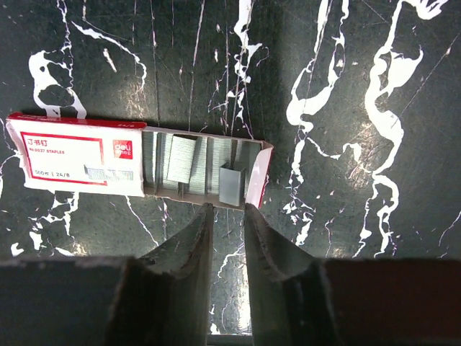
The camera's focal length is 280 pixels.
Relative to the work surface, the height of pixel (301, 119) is 0.0 centimetres.
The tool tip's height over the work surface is 2.1 centimetres.
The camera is 14.7 centimetres above the work surface.
